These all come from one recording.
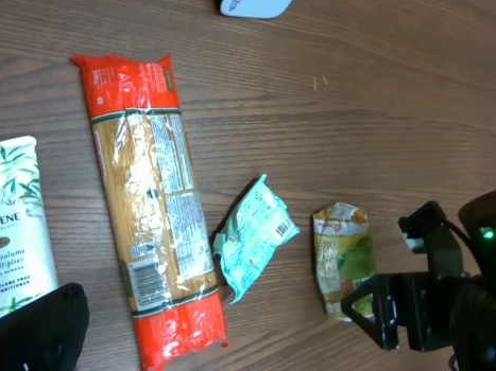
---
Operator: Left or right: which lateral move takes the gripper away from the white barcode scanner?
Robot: right
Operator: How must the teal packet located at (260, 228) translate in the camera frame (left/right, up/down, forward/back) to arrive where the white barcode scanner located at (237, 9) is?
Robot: left: 2.8 cm, up: 25.5 cm, forward: 2.9 cm
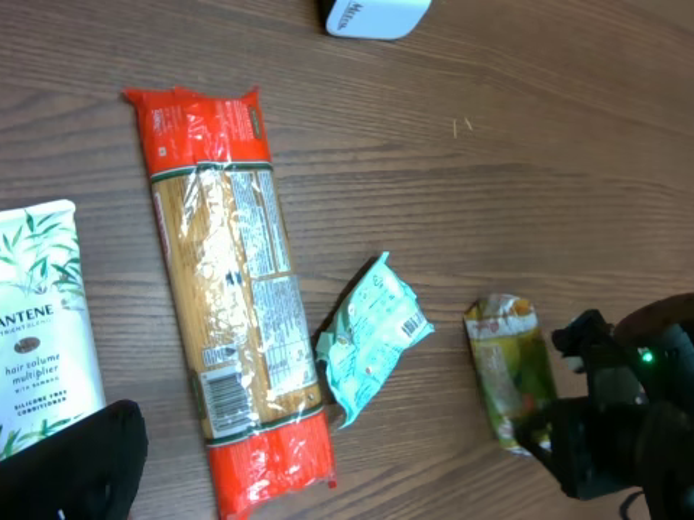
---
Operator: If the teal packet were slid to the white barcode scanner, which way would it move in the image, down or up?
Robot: up
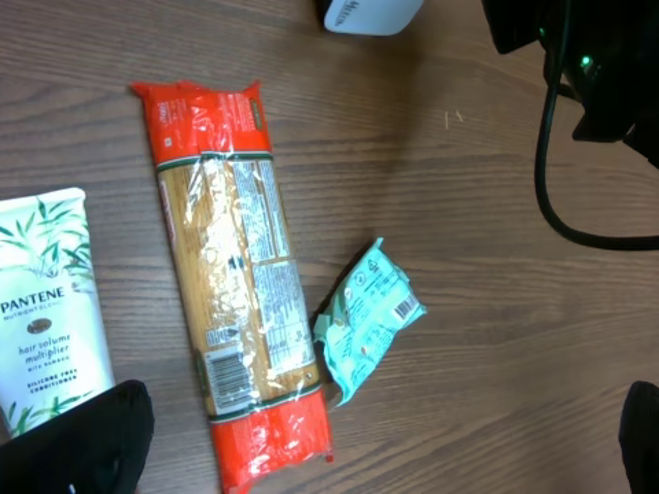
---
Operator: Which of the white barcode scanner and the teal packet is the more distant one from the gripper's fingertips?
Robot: the white barcode scanner
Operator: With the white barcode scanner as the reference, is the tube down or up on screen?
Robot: down
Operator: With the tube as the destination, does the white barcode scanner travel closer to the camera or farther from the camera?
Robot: closer
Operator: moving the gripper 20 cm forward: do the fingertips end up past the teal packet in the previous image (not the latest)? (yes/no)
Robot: no
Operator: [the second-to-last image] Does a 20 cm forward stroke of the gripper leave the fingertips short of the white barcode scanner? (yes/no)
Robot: yes
